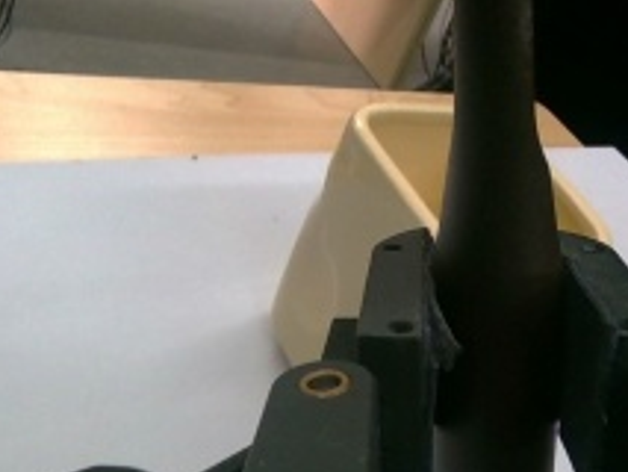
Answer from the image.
For this image, determine the depth of the handle at pixel <502, 219>. Answer in a sentence. -> In camera coordinates, the handle at pixel <502, 219> has a depth of 87 millimetres.
The point at <476, 122> and the cream cup at pixel <343, 240>: which one is nearer to the camera? Answer in a sentence. -> The nearer to the camera, of the point at <476, 122> and the cream cup at pixel <343, 240>, is the point at <476, 122>.
5000 millimetres: is the point at <302, 54> farther than that from the camera? -> no
Along the viewing direction, how far away is the point at <166, 293>? Answer in a sentence. -> The point at <166, 293> lies at roughly 286 millimetres from the camera.
Is the point at <257, 205> nearer than 210 millimetres to the camera or not? -> no
Tell me: the point at <428, 30> or the point at <490, 308>, which is nearer the camera? Answer in a sentence. -> Between the point at <428, 30> and the point at <490, 308>, the one closer to the camera is the point at <490, 308>.
Along the viewing direction, how far away is the point at <243, 36>? Answer in a sentence. -> The point at <243, 36> lies at roughly 1983 millimetres from the camera.
